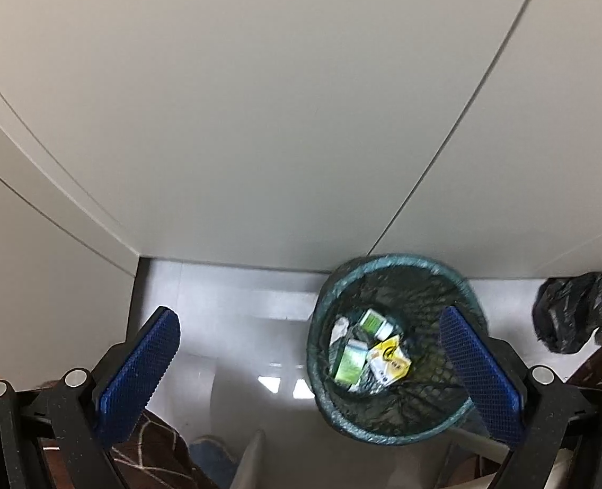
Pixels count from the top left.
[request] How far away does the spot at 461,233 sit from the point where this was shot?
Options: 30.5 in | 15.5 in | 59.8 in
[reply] 15.5 in
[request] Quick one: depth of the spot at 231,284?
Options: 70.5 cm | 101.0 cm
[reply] 70.5 cm
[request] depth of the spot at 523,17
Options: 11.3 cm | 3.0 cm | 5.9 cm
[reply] 11.3 cm
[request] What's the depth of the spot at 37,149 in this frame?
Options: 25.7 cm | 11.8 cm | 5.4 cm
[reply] 25.7 cm
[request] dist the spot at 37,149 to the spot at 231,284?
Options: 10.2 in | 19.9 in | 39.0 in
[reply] 19.9 in
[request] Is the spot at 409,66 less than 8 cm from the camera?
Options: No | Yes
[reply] No
